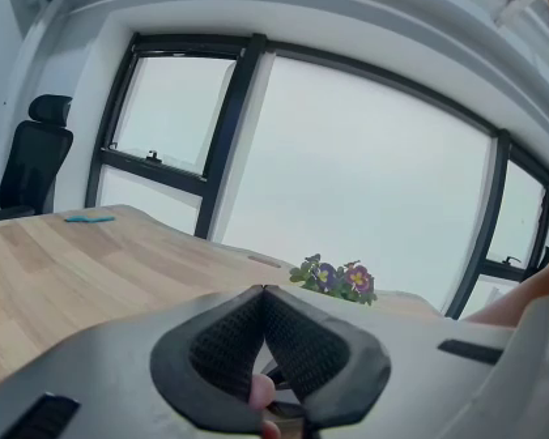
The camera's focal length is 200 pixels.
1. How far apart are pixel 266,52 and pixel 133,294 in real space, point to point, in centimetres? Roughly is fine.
Around 122 centimeters.
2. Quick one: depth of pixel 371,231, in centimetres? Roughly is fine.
Around 104 centimeters.
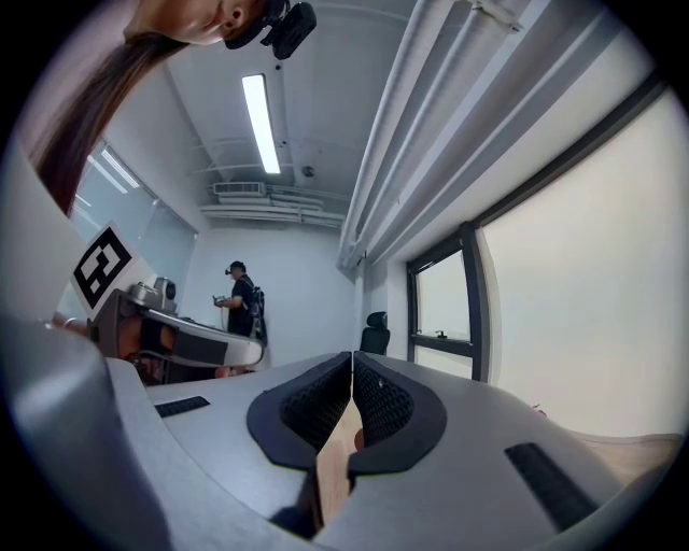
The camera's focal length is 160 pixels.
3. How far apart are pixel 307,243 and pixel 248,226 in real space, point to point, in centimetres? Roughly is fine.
Around 132 centimeters.
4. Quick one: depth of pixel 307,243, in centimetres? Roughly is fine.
Around 301 centimeters.
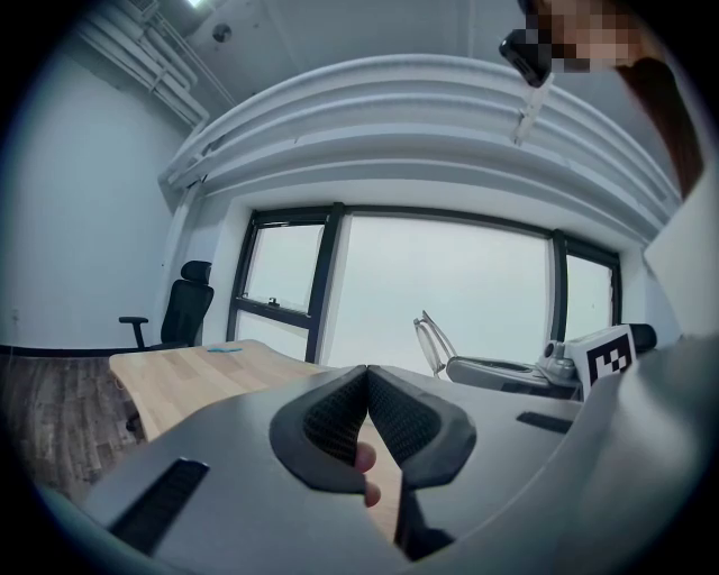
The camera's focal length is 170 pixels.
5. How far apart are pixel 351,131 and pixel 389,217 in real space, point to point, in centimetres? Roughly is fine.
Around 61 centimeters.
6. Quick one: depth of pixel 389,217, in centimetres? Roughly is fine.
Around 117 centimeters.
